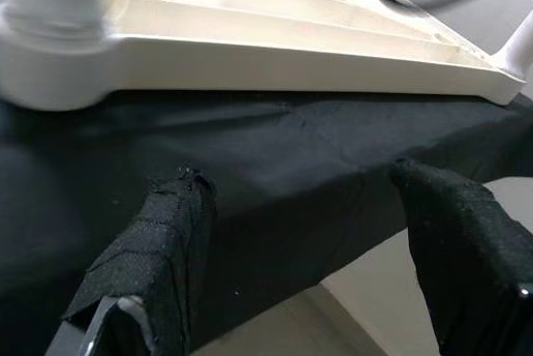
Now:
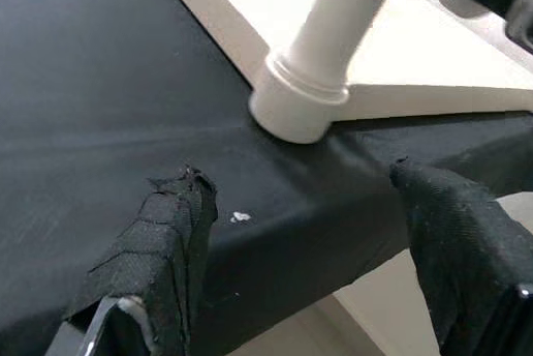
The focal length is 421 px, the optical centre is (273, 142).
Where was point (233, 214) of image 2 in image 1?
hidden
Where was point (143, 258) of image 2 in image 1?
on the gripper
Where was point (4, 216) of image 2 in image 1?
out of view
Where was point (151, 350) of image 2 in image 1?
on the gripper
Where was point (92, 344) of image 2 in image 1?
on the gripper
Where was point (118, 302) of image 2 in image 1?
on the gripper
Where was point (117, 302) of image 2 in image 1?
on the gripper
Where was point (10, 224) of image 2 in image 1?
out of view
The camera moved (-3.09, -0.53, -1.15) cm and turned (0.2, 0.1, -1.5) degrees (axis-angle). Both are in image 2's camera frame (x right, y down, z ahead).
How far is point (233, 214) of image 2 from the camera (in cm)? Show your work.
Match in image 1: hidden, so can't triangulate
Depth by eye ≈ 19.2 cm
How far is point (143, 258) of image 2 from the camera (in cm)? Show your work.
Match in image 1: it moves with the camera, so can't triangulate
Depth by eye ≈ 6.7 cm
